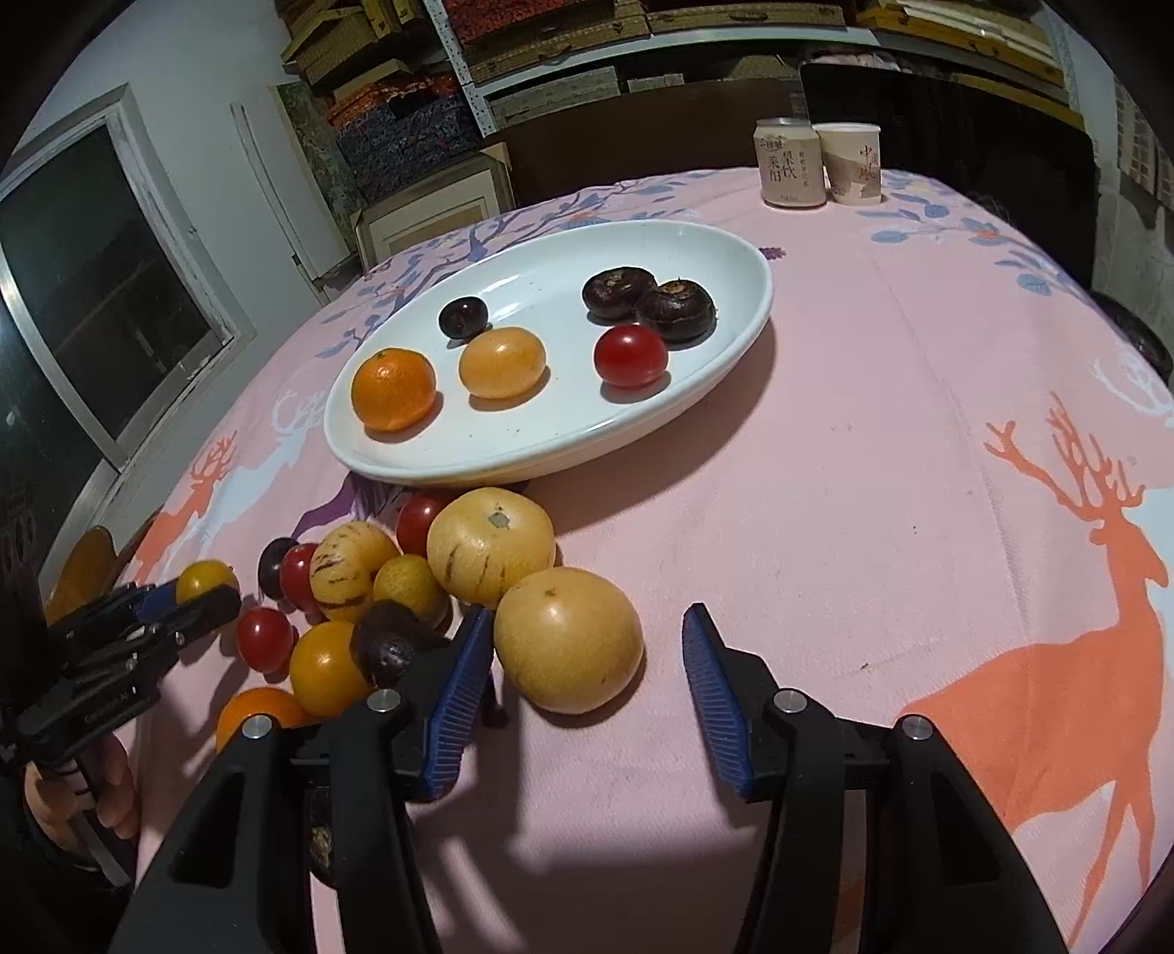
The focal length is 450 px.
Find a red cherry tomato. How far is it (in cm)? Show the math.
Pixel: (629, 352)
Edges: (593, 356), (668, 356)
Span in pixels = 668 − 593 = 75 px
Real span ≈ 3.1 cm
Distance = focal length × real span / span in pixels = 450 × 3.1 / 75 = 18.6 cm
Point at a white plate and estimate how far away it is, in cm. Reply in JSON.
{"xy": [532, 286], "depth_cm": 30.5}
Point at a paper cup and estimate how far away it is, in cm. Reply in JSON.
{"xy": [858, 157], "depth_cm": 27.2}
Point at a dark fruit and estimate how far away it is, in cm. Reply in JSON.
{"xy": [613, 293], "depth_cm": 22.9}
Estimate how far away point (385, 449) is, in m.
0.213
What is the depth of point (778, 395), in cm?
17.9
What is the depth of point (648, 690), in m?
0.121
